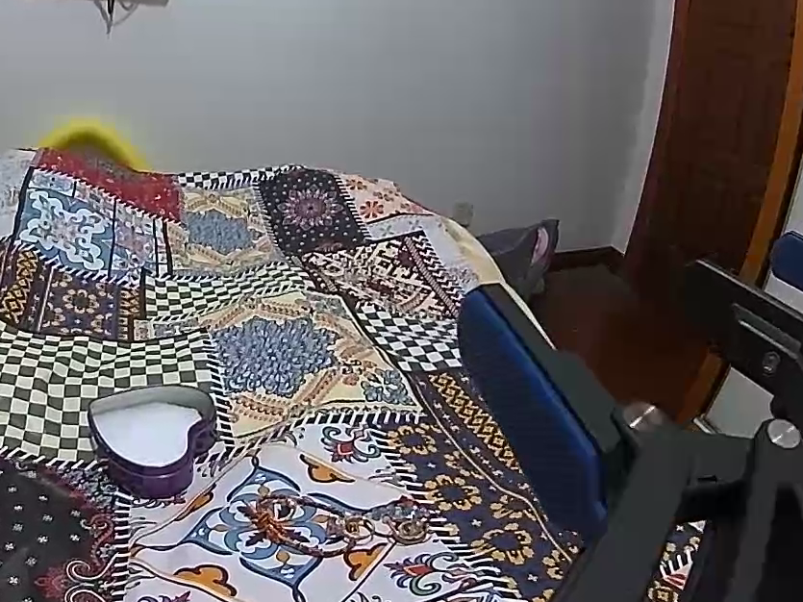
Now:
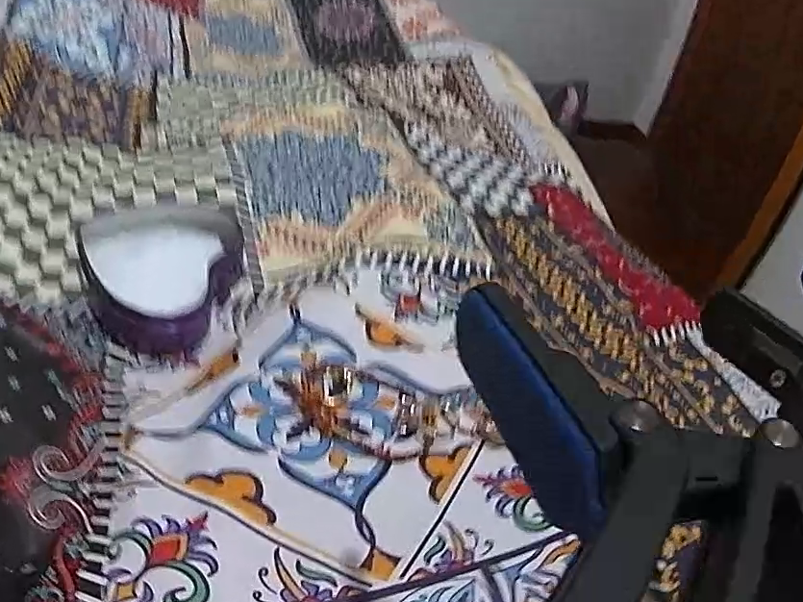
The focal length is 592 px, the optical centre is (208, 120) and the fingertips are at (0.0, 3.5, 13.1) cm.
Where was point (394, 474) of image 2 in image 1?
[324, 564]
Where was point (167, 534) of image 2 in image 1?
out of view
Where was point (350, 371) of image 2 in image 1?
[294, 500]
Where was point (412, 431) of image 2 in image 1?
[340, 537]
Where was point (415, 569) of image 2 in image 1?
out of view
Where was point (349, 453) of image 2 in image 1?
[291, 552]
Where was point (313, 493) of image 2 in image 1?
[263, 577]
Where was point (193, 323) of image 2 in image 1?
[179, 472]
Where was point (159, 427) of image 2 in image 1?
[155, 543]
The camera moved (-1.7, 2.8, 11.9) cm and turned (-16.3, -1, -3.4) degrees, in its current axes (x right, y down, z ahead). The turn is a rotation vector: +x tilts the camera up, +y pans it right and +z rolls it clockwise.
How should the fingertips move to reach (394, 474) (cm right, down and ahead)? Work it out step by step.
Match in image 1: (324, 564)
Lens distortion: too large to triangulate
Estimated depth ≈ 20.0 cm
Right of the camera ≈ 7.5 cm
Down from the camera ≈ 14.3 cm
Offset = (right, down, depth) - fingertips = (7.5, 14.3, 20.0) - (0.0, 3.5, 13.1) = (7.5, 10.8, 6.9) cm
Is that point where the fingertips would close? no
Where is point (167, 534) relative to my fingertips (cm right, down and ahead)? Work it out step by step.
Match in image 1: out of view, so can't triangulate
Estimated depth ≈ 17.5 cm
Right of the camera ≈ -1.5 cm
Down from the camera ≈ 14.9 cm
Offset = (right, down, depth) - fingertips = (-1.5, 14.9, 17.5) - (0.0, 3.5, 13.1) = (-1.5, 11.4, 4.4) cm
Is that point where the fingertips would close? no
